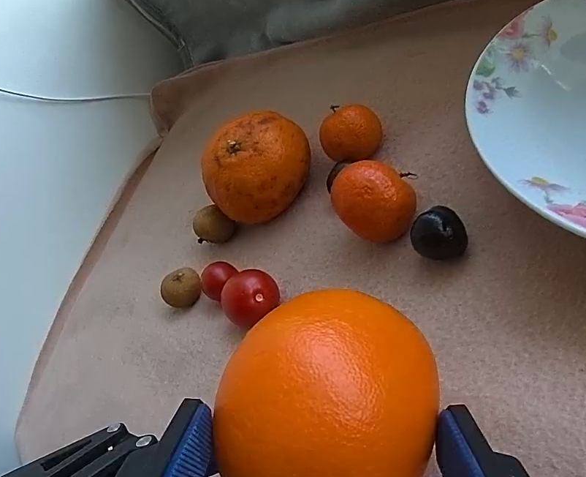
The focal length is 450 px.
pixel (x=421, y=61) distance to camera (cm):
28
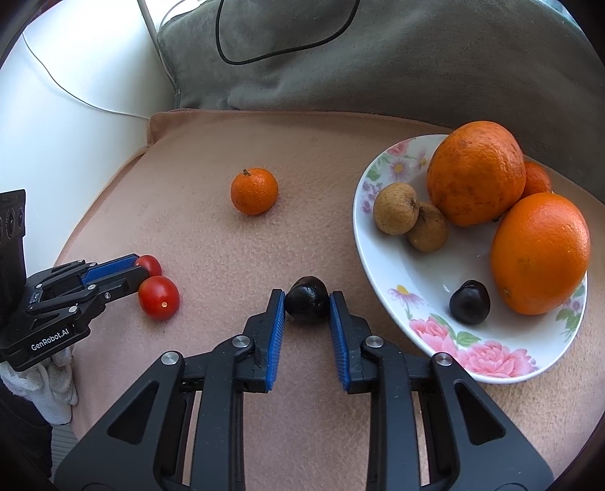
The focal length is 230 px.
pixel (x=220, y=361) distance to camera (cm):
7
